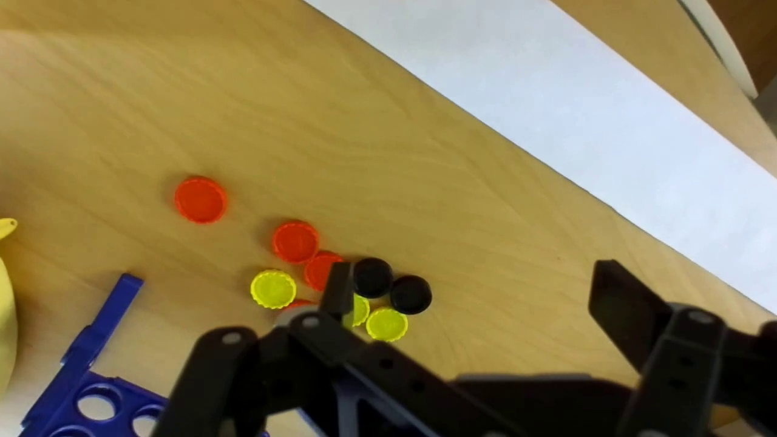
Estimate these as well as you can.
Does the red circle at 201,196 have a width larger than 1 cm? yes
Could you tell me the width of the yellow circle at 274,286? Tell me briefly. Somewhere near 3.2 cm.
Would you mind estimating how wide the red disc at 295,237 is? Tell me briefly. Around 3.1 cm, I'd say.
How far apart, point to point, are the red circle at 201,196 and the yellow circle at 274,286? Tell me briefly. 8.1 cm
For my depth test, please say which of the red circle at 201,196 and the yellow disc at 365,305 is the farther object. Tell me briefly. the yellow disc
